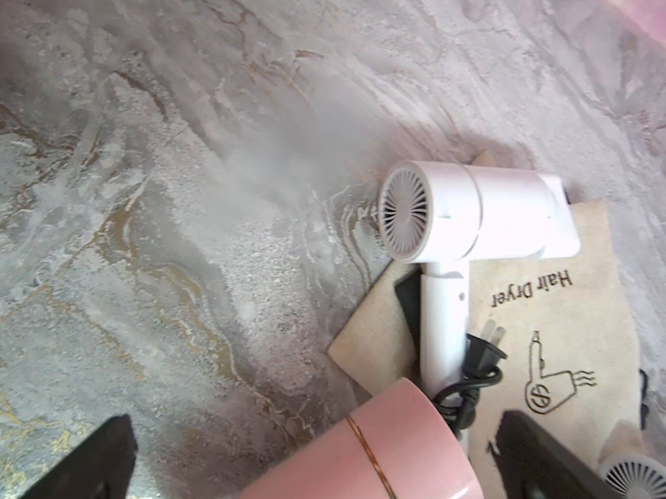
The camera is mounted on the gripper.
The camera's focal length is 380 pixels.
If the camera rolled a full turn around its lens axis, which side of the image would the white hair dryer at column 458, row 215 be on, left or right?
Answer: Right
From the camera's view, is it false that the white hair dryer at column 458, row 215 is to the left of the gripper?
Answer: Yes
